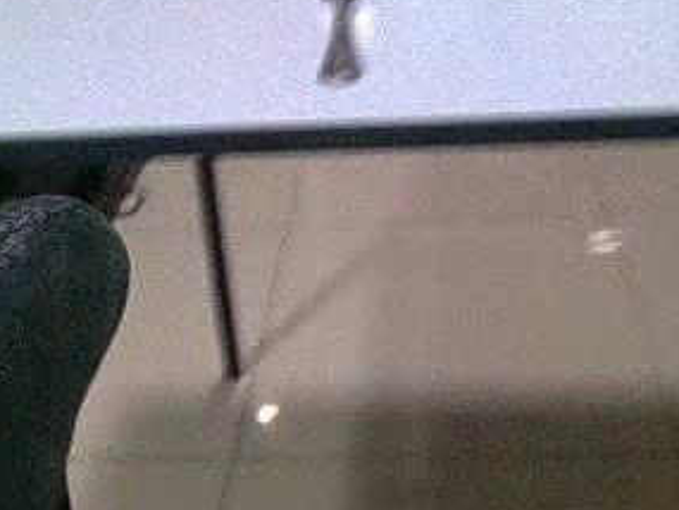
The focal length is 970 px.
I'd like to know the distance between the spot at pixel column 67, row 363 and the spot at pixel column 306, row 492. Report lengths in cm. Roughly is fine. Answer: Approx. 98 cm.
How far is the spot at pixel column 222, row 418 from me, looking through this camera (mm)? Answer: Approx. 1141 mm.
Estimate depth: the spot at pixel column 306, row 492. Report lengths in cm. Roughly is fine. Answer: Approx. 104 cm.
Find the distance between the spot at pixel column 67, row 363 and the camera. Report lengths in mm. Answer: Approx. 87 mm.
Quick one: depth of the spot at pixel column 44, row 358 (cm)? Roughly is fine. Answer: Approx. 8 cm.
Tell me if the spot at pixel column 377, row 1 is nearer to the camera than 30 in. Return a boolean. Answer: True
